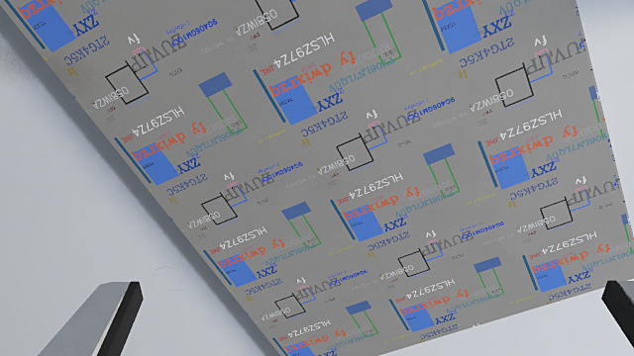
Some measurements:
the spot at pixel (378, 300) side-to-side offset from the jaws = 1.6 cm right.
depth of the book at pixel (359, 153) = 19.4 cm.
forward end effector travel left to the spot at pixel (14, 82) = 10.4 cm.
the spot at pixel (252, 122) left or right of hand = Left.
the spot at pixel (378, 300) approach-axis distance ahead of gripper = 9.4 cm.
